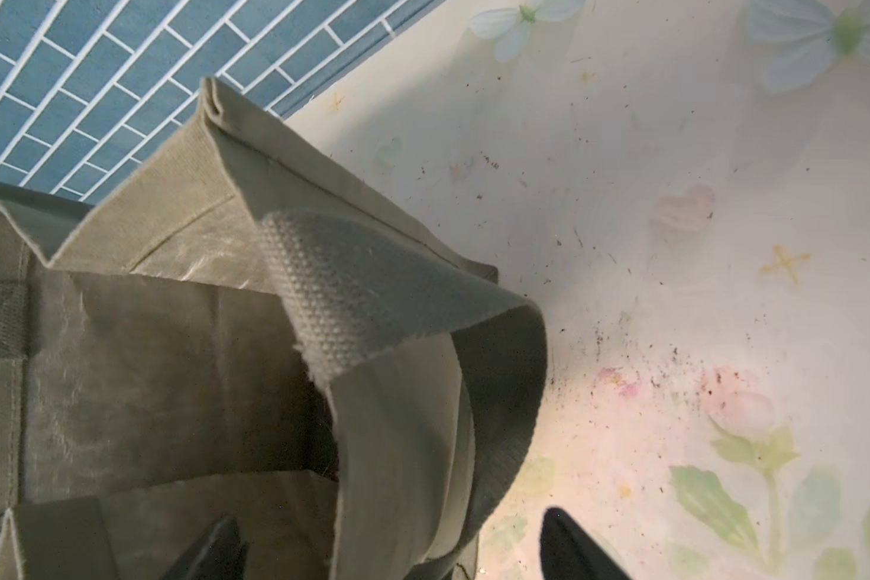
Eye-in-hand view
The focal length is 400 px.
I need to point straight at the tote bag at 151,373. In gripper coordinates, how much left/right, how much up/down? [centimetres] 15.4 centimetres to the left, then 7.3 centimetres down
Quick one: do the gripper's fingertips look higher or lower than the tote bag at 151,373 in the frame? lower
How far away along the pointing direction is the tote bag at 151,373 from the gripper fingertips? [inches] 6.0 inches
